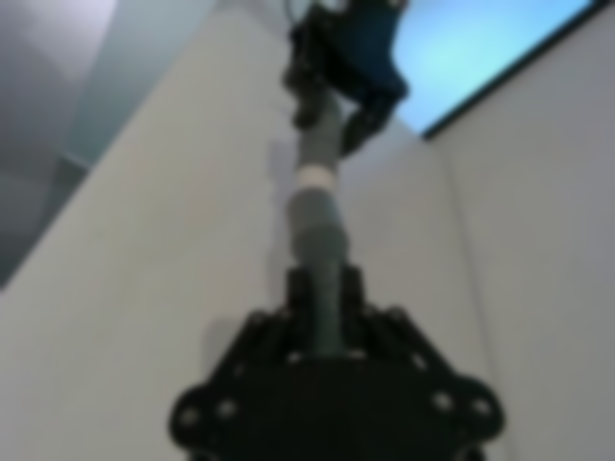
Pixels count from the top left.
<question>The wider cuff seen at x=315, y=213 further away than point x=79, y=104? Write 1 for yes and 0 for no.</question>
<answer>0</answer>
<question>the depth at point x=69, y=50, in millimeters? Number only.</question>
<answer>918</answer>
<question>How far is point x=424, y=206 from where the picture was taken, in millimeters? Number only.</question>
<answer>620</answer>
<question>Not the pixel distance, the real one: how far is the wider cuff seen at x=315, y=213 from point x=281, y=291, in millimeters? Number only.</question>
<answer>163</answer>
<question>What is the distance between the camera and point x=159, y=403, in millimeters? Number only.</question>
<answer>235</answer>
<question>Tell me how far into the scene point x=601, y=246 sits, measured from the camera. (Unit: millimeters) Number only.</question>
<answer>475</answer>
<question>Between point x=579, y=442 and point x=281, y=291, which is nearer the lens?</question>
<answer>point x=281, y=291</answer>
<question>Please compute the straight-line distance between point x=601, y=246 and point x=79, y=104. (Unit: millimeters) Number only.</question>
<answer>1186</answer>
